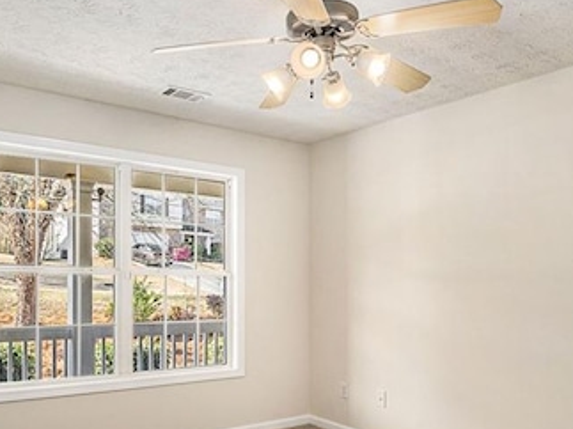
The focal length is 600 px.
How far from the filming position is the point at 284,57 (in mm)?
3368

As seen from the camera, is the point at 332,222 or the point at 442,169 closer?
the point at 442,169

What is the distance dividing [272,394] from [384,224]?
5.62 ft

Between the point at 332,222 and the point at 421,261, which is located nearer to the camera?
the point at 421,261

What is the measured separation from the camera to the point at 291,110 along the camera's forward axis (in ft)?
14.2

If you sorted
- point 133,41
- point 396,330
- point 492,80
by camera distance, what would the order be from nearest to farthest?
point 133,41 → point 492,80 → point 396,330

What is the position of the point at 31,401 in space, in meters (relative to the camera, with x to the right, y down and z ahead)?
(-1.64, 1.21, 3.74)

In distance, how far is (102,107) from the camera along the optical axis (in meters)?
4.22

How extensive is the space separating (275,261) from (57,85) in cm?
218

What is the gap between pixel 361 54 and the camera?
2.47m

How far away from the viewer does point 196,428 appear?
444 cm

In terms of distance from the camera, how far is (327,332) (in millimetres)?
5023

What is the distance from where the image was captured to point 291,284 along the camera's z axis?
16.8 ft

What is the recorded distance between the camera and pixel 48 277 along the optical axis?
4031 millimetres

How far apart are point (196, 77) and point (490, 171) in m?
1.93

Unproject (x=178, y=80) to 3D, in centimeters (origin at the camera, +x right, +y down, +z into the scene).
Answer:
(-66, -81, 372)

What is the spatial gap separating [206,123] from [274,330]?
1.78 meters

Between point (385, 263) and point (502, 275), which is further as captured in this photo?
point (385, 263)

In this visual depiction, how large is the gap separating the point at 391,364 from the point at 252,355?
3.76 ft

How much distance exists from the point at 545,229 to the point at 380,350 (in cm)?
160

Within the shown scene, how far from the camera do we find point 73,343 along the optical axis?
4057 millimetres

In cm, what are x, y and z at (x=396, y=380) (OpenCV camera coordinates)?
(82, 124, 434)

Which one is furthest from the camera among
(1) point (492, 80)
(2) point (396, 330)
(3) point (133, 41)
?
(2) point (396, 330)
